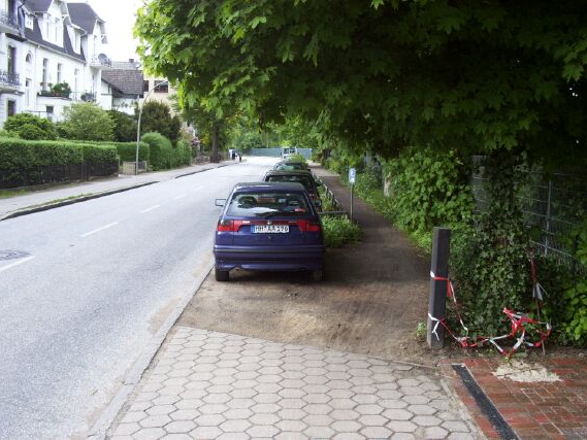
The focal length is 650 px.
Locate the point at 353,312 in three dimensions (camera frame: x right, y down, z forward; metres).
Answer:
(0.73, 1.13, 7.94)

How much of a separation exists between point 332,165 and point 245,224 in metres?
32.4

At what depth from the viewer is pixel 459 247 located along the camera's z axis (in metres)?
7.64

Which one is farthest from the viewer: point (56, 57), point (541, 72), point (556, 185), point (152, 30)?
point (56, 57)

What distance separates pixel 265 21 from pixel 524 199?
18.2ft

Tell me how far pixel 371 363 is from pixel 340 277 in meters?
4.06

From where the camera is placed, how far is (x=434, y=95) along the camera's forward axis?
6.00 m

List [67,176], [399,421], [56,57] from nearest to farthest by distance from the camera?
[399,421] → [67,176] → [56,57]

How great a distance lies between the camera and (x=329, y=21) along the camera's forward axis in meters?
5.77

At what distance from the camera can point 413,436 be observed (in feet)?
14.7

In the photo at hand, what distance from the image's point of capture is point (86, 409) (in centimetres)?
500

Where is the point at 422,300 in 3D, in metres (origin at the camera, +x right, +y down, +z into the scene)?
(1.70, 1.06, 8.58)

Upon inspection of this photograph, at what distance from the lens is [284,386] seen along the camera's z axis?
5.40 metres

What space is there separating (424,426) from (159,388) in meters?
2.15

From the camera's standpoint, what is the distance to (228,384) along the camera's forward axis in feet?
17.9

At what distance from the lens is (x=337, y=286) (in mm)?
9455

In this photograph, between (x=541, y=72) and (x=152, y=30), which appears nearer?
(x=541, y=72)

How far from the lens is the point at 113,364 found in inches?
241

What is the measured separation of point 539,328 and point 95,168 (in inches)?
1316

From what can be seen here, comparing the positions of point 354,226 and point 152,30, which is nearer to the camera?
point 152,30

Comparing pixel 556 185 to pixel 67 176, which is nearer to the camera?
pixel 556 185

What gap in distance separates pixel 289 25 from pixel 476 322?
340 centimetres

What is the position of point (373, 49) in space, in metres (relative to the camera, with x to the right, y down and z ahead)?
(0.76, -1.62, 6.17)
